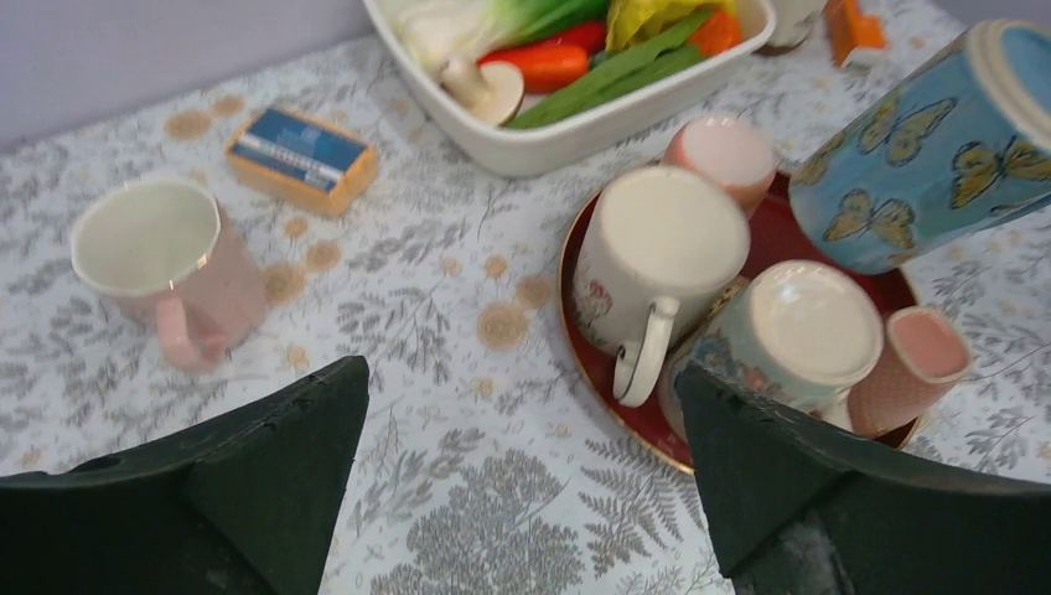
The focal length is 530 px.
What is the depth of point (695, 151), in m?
0.402
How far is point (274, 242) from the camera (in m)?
0.443
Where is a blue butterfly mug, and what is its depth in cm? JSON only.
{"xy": [932, 172], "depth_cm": 25.2}
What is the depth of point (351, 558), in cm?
34.0
